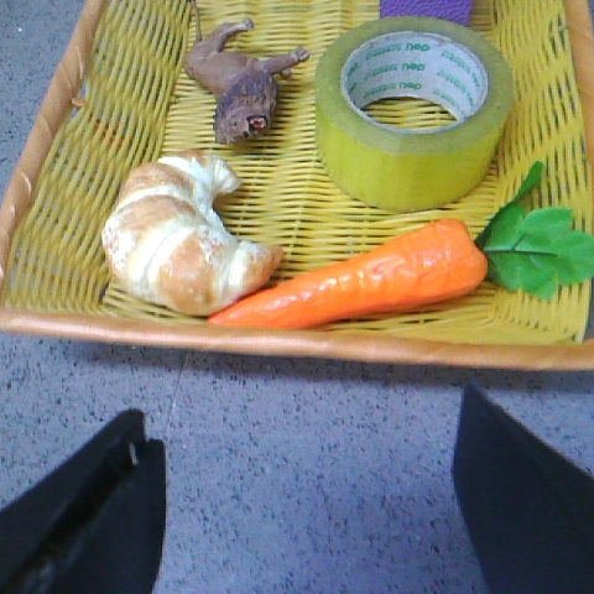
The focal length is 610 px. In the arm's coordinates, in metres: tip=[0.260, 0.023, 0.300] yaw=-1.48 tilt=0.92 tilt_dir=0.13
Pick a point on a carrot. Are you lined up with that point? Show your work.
Carrot: pixel (365, 282)
Going straight down, the gripper lands at: (331, 575)
Offset right in the image ≈ 0.023 m
Offset up in the image ≈ 0.124 m
Image right, in the arm's axes = (cos(yaw), sin(yaw)) = (cos(-1.48), sin(-1.48)) = (0.091, -0.996)
Image up, in the arm's axes = (-sin(yaw), cos(yaw)) = (0.996, 0.091)
Move = offset right * image right + offset up * image up = 0.023 * (0.091, -0.996) + 0.124 * (0.996, 0.091) = (0.126, -0.012) m
Target = tip + move = (0.260, 0.023) + (0.126, -0.012) = (0.386, 0.011) m
Length of the move = sqrt(0.126^2 + (-0.012)^2) = 0.127 m
Lined up (within 0.02 m)? 0.127 >= 0.02, so no
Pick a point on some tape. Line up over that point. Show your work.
Tape: pixel (413, 111)
Going straight down, the gripper lands at: (331, 575)
Offset right in the image ≈ 0.066 m
Offset up in the image ≈ 0.271 m
Image right, in the arm's axes = (cos(yaw), sin(yaw)) = (cos(-1.48), sin(-1.48)) = (0.091, -0.996)
Image up, in the arm's axes = (-sin(yaw), cos(yaw)) = (0.996, 0.091)
Move = offset right * image right + offset up * image up = 0.066 * (0.091, -0.996) + 0.271 * (0.996, 0.091) = (0.276, -0.041) m
Target = tip + move = (0.260, 0.023) + (0.276, -0.041) = (0.536, -0.018) m
Length of the move = sqrt(0.276^2 + (-0.041)^2) = 0.279 m
Lined up already (within 0.02 m)? 0.279 >= 0.02, so no
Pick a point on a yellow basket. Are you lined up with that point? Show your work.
Yellow basket: pixel (272, 342)
Going straight down, the gripper lands at: (331, 575)
Offset right in the image ≈ -0.019 m
Offset up in the image ≈ 0.080 m
Image right, in the arm's axes = (cos(yaw), sin(yaw)) = (cos(-1.48), sin(-1.48)) = (0.091, -0.996)
Image up, in the arm's axes = (-sin(yaw), cos(yaw)) = (0.996, 0.091)
Move = offset right * image right + offset up * image up = -0.019 * (0.091, -0.996) + 0.080 * (0.996, 0.091) = (0.078, 0.026) m
Target = tip + move = (0.260, 0.023) + (0.078, 0.026) = (0.338, 0.049) m
Length of the move = sqrt(0.078^2 + 0.026^2) = 0.082 m
Lined up (within 0.02 m)? 0.082 >= 0.02, so no
